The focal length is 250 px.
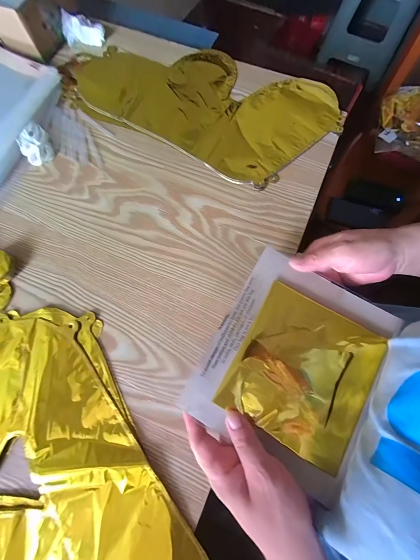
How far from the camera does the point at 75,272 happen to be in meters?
0.33

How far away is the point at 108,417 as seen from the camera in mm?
273

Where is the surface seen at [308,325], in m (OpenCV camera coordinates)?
(0.102, 0.047, 0.255)

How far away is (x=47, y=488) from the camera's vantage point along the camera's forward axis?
0.832 feet

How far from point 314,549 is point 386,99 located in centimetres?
100.4

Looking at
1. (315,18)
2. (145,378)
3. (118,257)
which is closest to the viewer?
(145,378)

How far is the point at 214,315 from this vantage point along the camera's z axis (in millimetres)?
308

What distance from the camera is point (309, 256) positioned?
0.26 m

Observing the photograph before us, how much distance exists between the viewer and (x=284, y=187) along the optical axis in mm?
356

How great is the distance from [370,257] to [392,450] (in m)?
0.16

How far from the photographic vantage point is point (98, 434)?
10.45 inches

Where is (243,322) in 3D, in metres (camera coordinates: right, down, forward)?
(0.035, 0.044, 0.255)

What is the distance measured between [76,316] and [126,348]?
2.99 inches

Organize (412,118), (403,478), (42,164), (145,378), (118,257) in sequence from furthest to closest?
(412,118) → (42,164) → (118,257) → (145,378) → (403,478)

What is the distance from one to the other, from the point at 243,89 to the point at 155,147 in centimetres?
18.1

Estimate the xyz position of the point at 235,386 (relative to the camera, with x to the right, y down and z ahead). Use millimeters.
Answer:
(25, 104, 241)

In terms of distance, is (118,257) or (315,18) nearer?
(118,257)

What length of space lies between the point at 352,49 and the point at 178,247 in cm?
173.7

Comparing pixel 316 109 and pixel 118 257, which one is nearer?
pixel 118 257

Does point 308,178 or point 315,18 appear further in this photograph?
point 315,18

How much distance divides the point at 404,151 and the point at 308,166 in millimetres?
513

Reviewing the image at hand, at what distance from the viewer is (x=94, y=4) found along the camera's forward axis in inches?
18.40

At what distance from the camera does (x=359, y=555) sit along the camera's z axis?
0.15 m
